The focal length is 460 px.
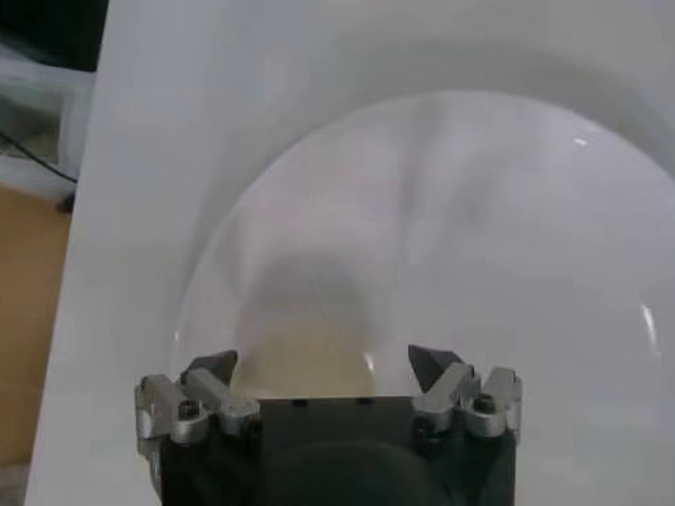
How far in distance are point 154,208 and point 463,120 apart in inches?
7.30

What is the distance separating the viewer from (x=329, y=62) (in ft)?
0.89

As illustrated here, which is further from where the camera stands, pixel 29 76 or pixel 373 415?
pixel 29 76

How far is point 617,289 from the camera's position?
10.33 inches

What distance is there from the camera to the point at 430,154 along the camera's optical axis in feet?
0.86

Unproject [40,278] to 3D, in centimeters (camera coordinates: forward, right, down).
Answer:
(98.9, -67.2, 5.7)

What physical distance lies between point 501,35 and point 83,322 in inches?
11.80

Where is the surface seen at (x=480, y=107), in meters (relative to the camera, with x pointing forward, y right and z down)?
(0.261, 0.080, -0.082)

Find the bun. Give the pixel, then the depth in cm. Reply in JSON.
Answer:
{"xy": [307, 360], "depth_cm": 25.5}

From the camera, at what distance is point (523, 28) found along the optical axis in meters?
0.28

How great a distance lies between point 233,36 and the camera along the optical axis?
27.1 centimetres

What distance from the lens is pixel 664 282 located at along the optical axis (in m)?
0.26

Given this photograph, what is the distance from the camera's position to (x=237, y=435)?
0.457ft

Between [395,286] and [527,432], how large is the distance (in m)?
0.11

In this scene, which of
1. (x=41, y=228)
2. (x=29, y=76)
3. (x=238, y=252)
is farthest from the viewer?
(x=41, y=228)

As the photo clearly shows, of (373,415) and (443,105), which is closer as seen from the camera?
(373,415)

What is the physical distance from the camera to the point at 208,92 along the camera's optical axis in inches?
10.58

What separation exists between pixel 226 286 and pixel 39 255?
0.96 m
